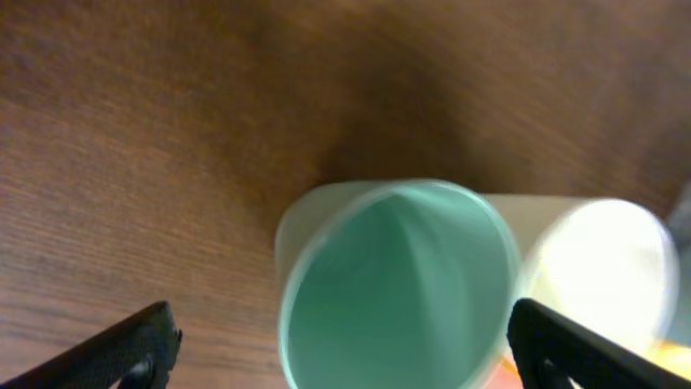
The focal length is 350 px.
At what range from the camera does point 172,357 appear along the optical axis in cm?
9.4

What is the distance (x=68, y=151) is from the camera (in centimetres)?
14.1

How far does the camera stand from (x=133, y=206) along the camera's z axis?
5.94 inches

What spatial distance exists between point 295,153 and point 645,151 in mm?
246

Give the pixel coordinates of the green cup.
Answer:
[394, 286]

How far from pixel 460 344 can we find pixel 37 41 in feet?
0.63

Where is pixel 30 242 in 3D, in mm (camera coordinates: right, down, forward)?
(-129, 19, 141)

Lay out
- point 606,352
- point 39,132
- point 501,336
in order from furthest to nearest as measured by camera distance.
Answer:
point 39,132
point 501,336
point 606,352

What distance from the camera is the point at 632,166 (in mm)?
241

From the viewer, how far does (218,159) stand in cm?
15.9

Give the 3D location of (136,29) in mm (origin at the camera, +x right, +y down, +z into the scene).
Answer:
(-86, -68, 142)

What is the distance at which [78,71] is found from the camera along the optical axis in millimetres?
138

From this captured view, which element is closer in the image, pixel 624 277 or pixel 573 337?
pixel 573 337

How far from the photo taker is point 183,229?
0.16m

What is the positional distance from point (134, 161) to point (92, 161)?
0.61 inches

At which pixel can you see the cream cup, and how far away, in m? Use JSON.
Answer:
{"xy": [599, 265], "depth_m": 0.150}

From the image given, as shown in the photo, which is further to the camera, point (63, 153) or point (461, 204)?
point (63, 153)

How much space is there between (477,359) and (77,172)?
0.552 feet

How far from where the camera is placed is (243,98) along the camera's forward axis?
159 millimetres
